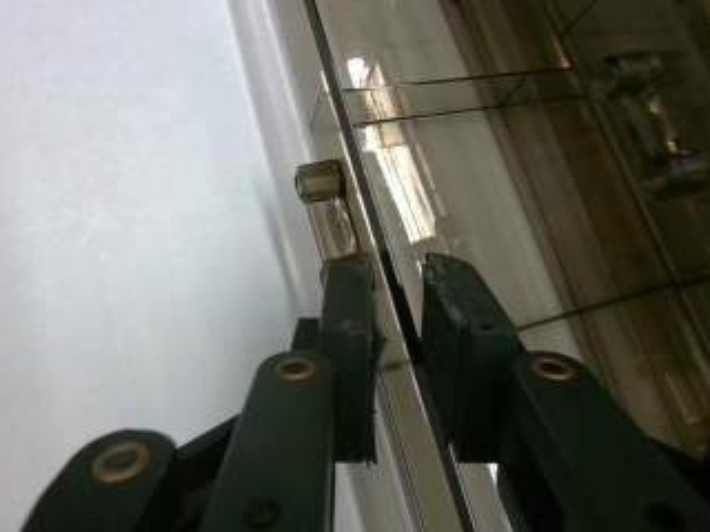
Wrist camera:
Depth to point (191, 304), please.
11.8 cm
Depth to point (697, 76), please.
9.8 cm
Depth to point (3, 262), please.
11.1 cm
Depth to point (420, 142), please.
13.8 cm
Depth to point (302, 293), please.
12.2 cm
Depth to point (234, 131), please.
13.6 cm
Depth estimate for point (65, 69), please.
12.9 cm
